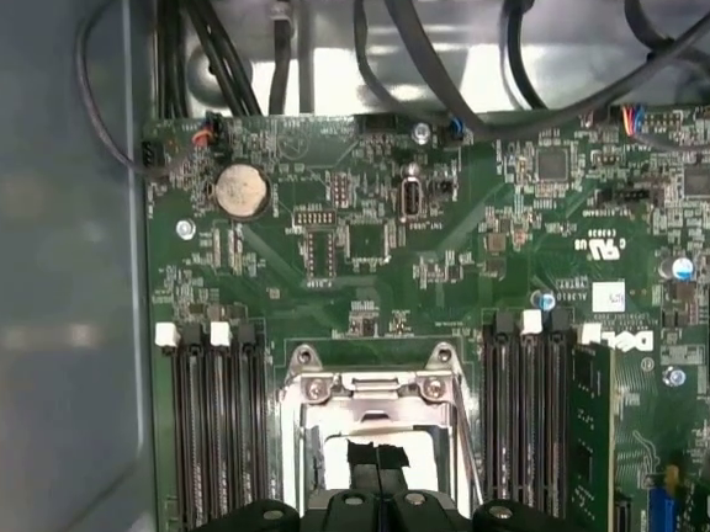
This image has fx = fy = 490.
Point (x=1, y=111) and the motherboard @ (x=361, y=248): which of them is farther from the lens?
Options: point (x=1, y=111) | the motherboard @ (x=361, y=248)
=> the motherboard @ (x=361, y=248)
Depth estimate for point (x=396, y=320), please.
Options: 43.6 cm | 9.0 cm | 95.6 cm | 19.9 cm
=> 19.9 cm
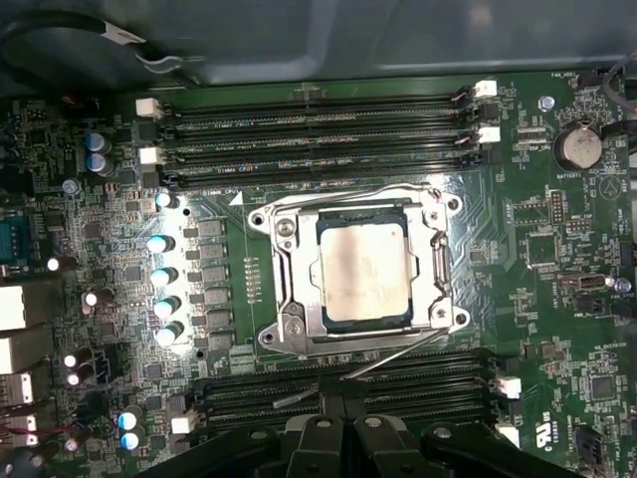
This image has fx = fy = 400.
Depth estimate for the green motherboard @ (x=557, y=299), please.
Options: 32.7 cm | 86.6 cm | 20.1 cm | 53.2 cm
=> 20.1 cm
